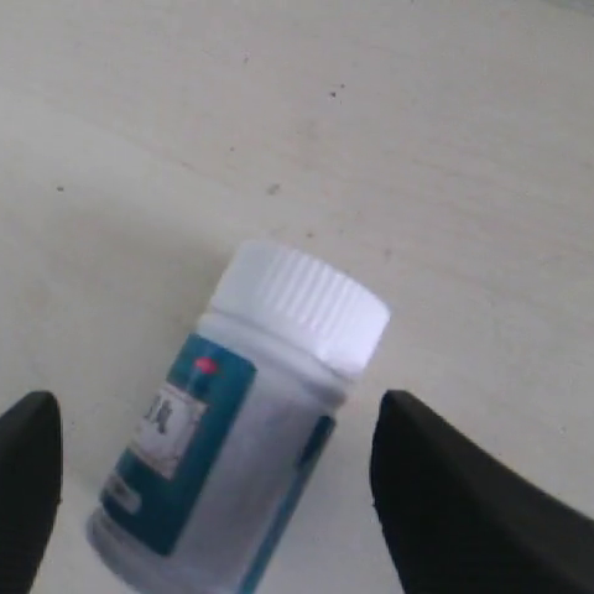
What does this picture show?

A white plastic bottle with a ridged cap and a teal label lies on a pale, speckled surface between two dark gripper fingers.

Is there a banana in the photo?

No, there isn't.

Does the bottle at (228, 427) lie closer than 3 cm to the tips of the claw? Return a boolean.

True

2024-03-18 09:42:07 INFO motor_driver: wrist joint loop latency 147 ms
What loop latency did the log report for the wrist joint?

The log reported a wrist joint loop latency of 147 ms.

